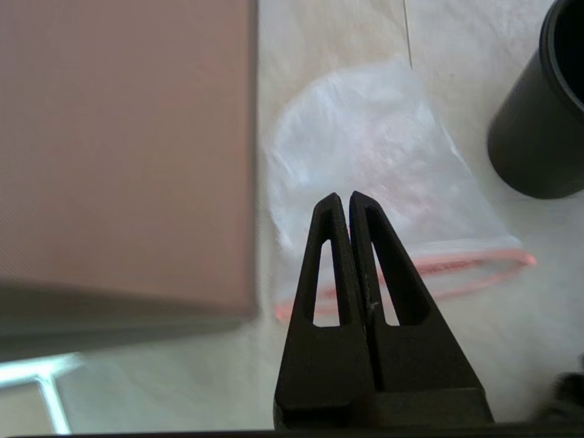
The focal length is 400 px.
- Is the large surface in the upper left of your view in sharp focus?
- No, it looks blurry.
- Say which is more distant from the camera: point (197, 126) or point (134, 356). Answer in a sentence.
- The more distant is point (134, 356).
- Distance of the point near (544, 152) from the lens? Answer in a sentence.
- I'd say 521 mm.
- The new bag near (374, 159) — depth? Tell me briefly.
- Somewhere near 703 mm.
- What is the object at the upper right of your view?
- It is a black cylindrical container with an open top.
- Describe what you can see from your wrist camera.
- A black two-fingered gripper points into the view above a pale floor, with a translucent plastic bag with a reddish edge lying flat beneath it. A large brownish-pink, flat-topped object fills the upper left, and a black cylindrical container stands at the upper right.
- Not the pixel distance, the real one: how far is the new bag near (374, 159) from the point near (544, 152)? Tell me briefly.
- Looks like 270 mm.
